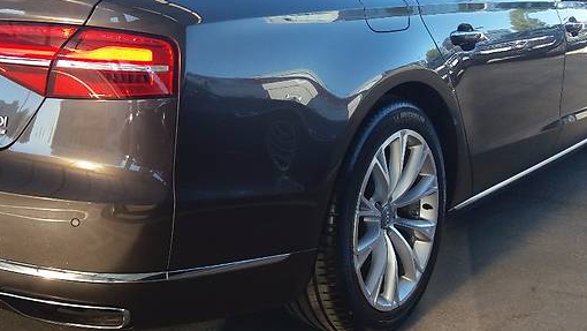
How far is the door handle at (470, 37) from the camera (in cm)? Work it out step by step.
Edge pixels: (461, 49), (480, 30)
Real size ≈ 8.4 cm
Size in pixels = sqrt((480 - 461)^2 + (49 - 30)^2) = 27 px
Focal length ≈ 740 px
Depth = focal length * real size / size in pixels = 740 * 8.4 / 27 = 230.2 cm
